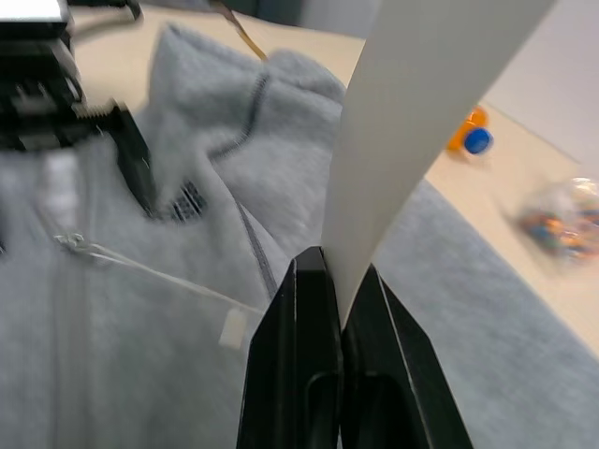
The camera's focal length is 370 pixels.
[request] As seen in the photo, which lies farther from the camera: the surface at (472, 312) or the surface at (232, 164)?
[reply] surface at (232, 164)
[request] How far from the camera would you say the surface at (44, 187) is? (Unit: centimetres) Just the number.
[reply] 18.8
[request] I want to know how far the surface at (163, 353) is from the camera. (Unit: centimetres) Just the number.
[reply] 14.5
